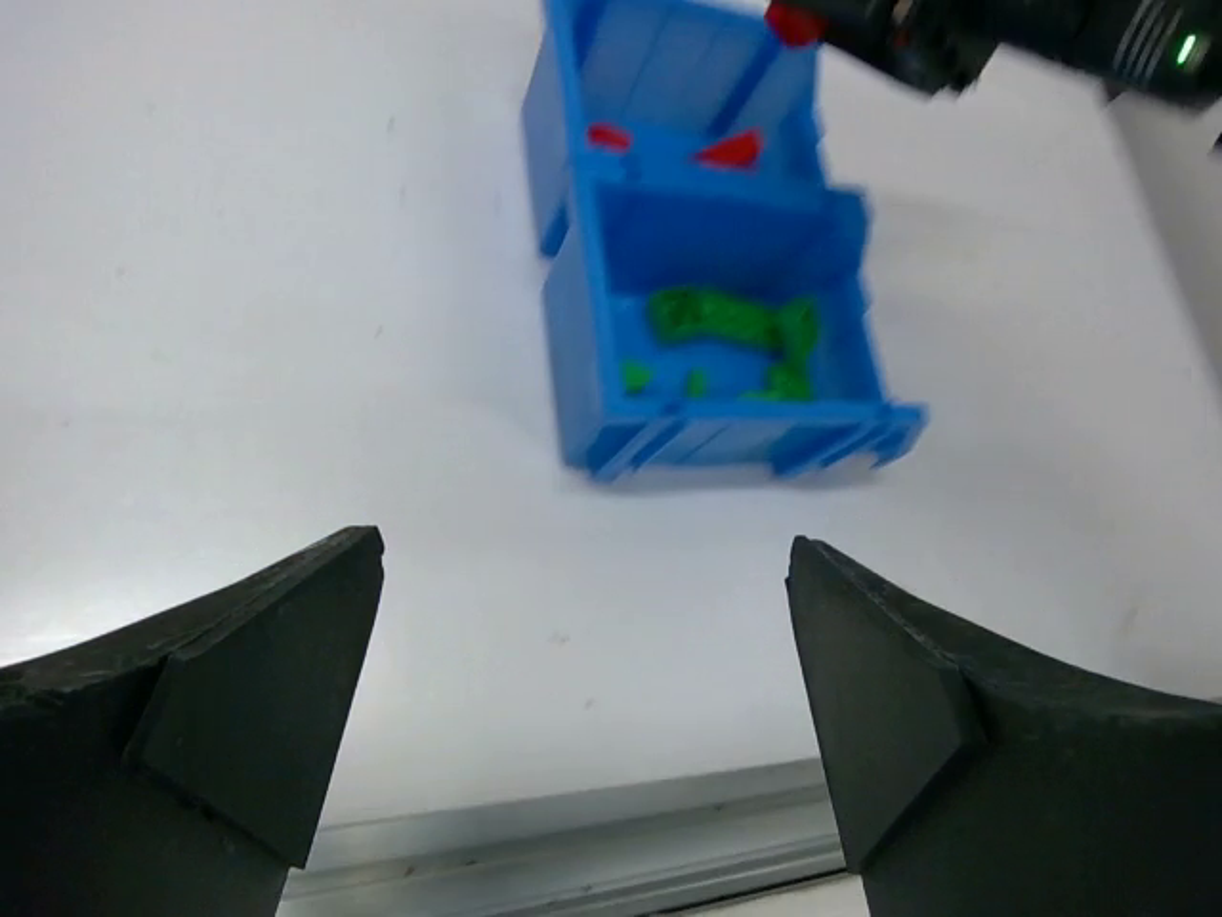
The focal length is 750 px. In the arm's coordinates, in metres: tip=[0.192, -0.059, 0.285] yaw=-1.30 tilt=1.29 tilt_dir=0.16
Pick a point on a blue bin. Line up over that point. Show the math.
Blue bin: at (642, 220)
Going straight down, the gripper lands at: (413, 683)
Offset right in the image ≈ 0.095 m
Offset up in the image ≈ 0.262 m
Image right, in the arm's axes = (cos(yaw), sin(yaw)) = (cos(-1.30), sin(-1.30)) = (0.267, -0.964)
Image up, in the arm's axes = (-sin(yaw), cos(yaw)) = (0.964, 0.267)
Move = offset right × image right + offset up × image up = 0.095 × (0.267, -0.964) + 0.262 × (0.964, 0.267) = (0.278, -0.022) m
New position = tip + move = (0.192, -0.059) + (0.278, -0.022) = (0.470, -0.081) m
Length of the move = √(0.278² + (-0.022)²) = 0.279 m
Lined up to begin with (within 0.02 m)? 0.279 ≥ 0.02, so no
